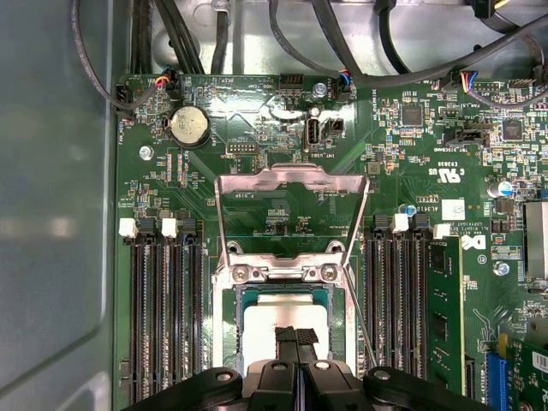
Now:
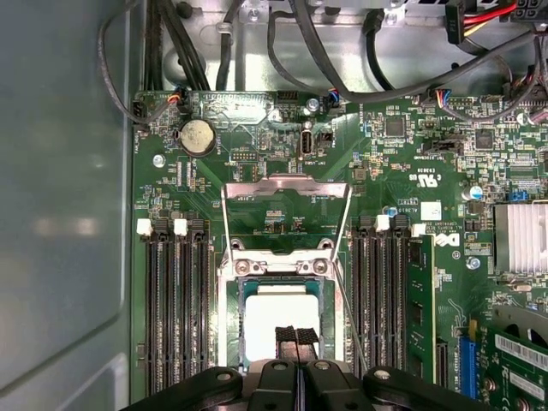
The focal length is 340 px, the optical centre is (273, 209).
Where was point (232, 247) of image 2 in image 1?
[229, 250]
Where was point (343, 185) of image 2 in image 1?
[359, 177]
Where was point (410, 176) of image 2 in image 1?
[430, 171]
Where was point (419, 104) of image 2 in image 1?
[440, 89]
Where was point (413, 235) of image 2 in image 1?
[436, 236]
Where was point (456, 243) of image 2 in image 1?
[482, 246]
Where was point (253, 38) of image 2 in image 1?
[253, 17]
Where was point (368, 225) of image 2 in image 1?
[384, 226]
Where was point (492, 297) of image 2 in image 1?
[523, 307]
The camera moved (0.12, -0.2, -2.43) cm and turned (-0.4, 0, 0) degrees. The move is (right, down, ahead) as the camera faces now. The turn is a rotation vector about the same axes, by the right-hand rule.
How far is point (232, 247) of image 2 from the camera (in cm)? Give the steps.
In image 1: (229, 250)
Lens distortion: small
Corrected for the turn = (229, 250) rotated by (0.4, 0, 0) degrees = (229, 248)
Disparity in x = 229 - 232 = -3 px, too small to triangulate
Depth ≈ 19.8 cm
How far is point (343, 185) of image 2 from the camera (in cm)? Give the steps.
In image 1: (359, 177)
Lens distortion: small
Corrected for the turn = (359, 177) rotated by (0.4, 0, 0) degrees = (359, 175)
Disparity in x = 359 - 343 = 16 px
Pixels from centre = 359 - 273 = 86 px
Depth = (focal length × move right - pixels from centre × move ahead) / disparity = (340 × 0.12 - 86 × (-2.43)) / 16 = (40.8 - (-208.98)) / 16 = 249.78 / 16 = 15.6 cm
